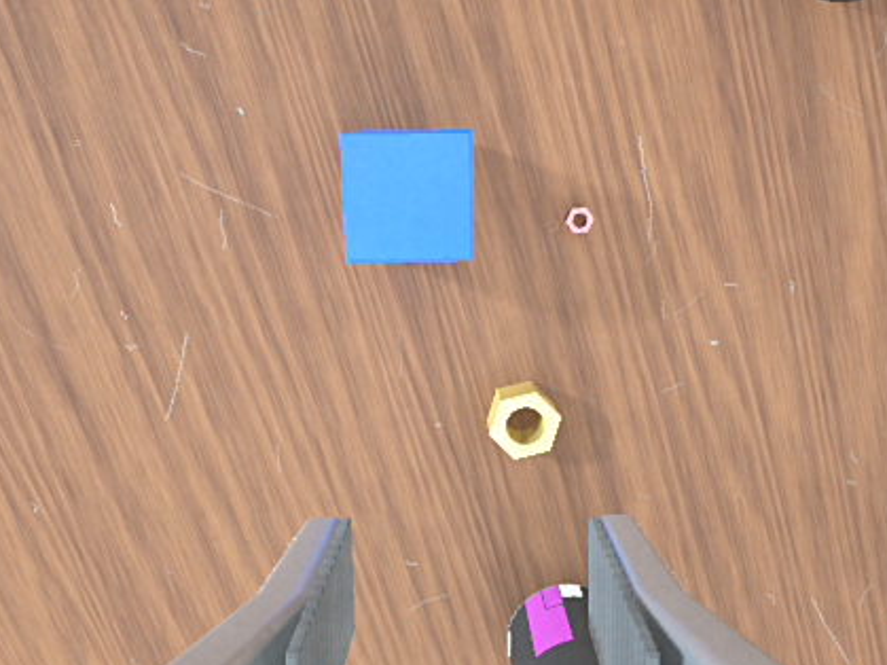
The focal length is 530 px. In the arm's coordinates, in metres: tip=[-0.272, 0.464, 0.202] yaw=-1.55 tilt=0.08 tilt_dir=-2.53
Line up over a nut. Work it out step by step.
Nut: pixel (530, 435)
Spot straight below the gripper: (455, 371)
Error right in the picture ~ 0.031 m
Error up in the picture ~ -0.027 m
Picture right, in the arm's axes = (cos(yaw), sin(yaw)) = (cos(-1.55), sin(-1.55)) = (0.021, -1.000)
Picture up, in the arm's axes = (-sin(yaw), cos(yaw)) = (1.000, 0.021)
Move = error right * picture right + error up * picture up = 0.031 * (0.021, -1.000) + (-0.027) * (1.000, 0.021) = (-0.026, -0.032) m
Target = tip + move = (-0.272, 0.464) + (-0.026, -0.032) = (-0.298, 0.432) m
Distance to move = sqrt((-0.026)**2 + (-0.032)**2) = 0.041 m
Lined up already (within 0.02 m)? 0.041 >= 0.02, so no
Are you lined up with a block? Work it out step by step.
Block: pixel (407, 195)
Spot straight below the gripper: (455, 371)
Error right in the picture ~ -0.015 m
Error up in the picture ~ 0.074 m
Picture right, in the arm's axes = (cos(yaw), sin(yaw)) = (cos(-1.55), sin(-1.55)) = (0.021, -1.000)
Picture up, in the arm's axes = (-sin(yaw), cos(yaw)) = (1.000, 0.021)
Move = error right * picture right + error up * picture up = -0.015 * (0.021, -1.000) + 0.074 * (1.000, 0.021) = (0.074, 0.017) m
Target = tip + move = (-0.272, 0.464) + (0.074, 0.017) = (-0.198, 0.481) m
Distance to move = sqrt(0.074**2 + 0.017**2) = 0.076 m
Lined up (within 0.02 m)? 0.076 >= 0.02, so no
